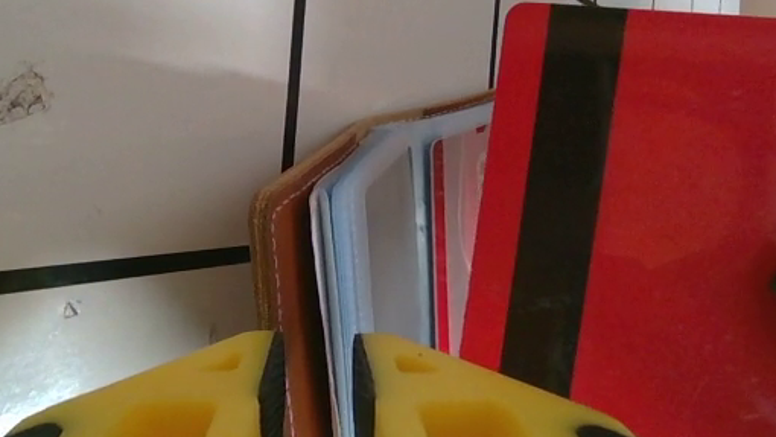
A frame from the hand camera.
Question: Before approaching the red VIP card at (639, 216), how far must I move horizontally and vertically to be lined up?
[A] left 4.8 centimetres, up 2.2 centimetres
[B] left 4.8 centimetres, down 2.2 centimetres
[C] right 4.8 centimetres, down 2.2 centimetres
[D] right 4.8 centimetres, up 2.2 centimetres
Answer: [D] right 4.8 centimetres, up 2.2 centimetres

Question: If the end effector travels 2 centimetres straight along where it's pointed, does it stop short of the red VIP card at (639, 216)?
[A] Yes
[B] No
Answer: [B] No

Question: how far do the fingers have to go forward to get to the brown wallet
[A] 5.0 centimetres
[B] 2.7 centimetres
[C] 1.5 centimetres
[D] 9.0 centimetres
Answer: [B] 2.7 centimetres

